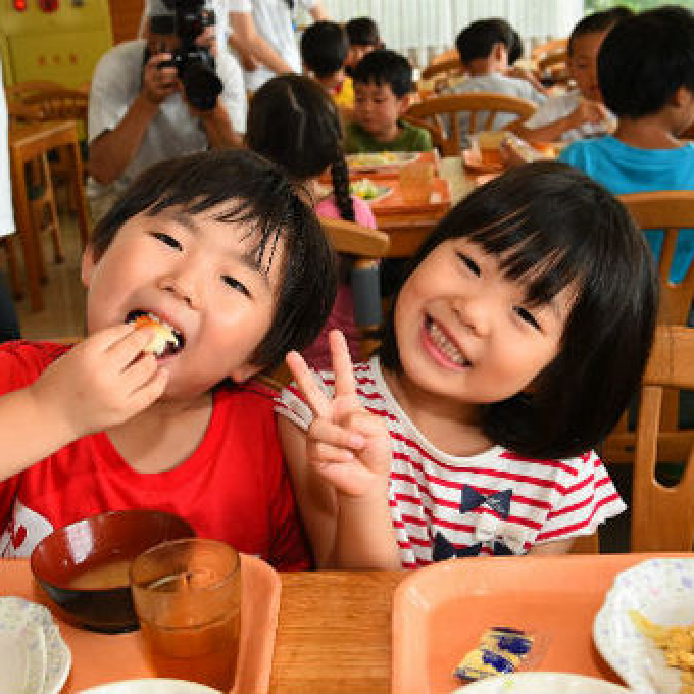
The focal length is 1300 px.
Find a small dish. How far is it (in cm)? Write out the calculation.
Position in the image: (101, 564)
Edge pixels: (54, 601), (168, 513)
Size in pixels = √((168 − 54)² + (601 − 513)²) = 144 px
Real size ≈ 9.5 cm
Depth = focal length × real size / size in pixels = 1300 × 9.5 / 144 = 85.8 cm
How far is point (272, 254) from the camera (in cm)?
100.7
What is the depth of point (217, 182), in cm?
102.5
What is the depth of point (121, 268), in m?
0.961
